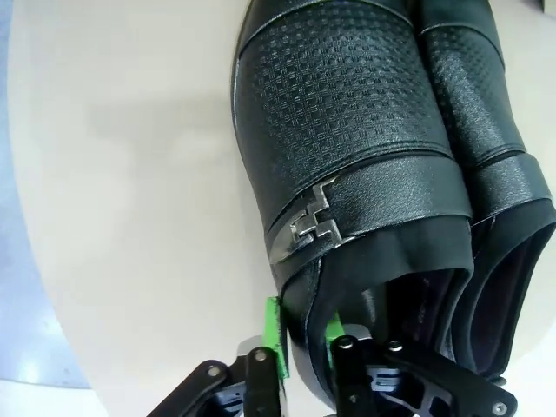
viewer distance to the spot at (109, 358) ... 191 mm.
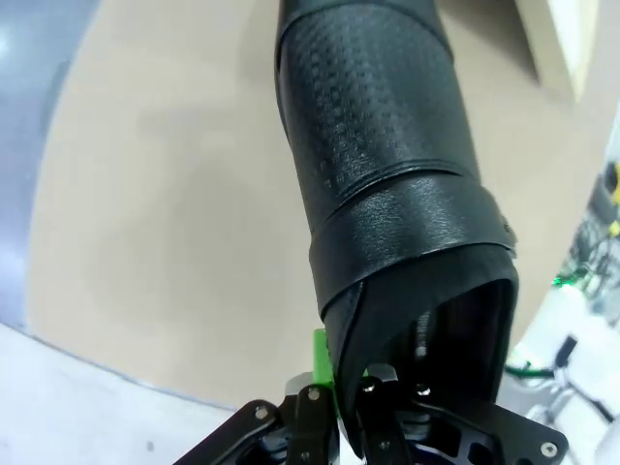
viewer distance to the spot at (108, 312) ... 299 mm.
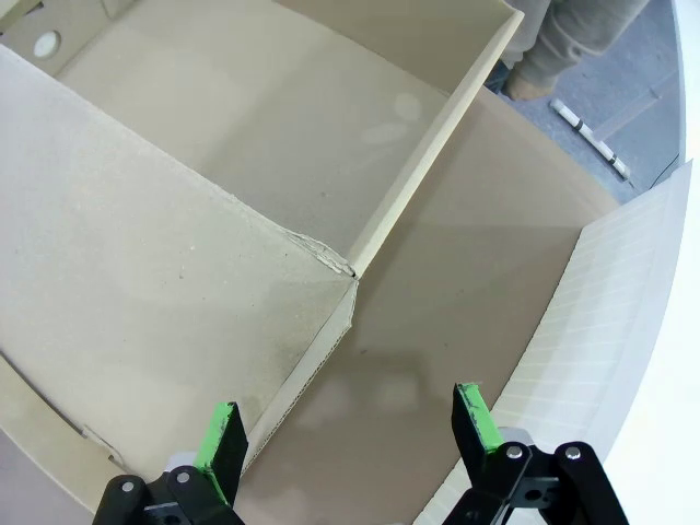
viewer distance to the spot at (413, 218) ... 286 mm.
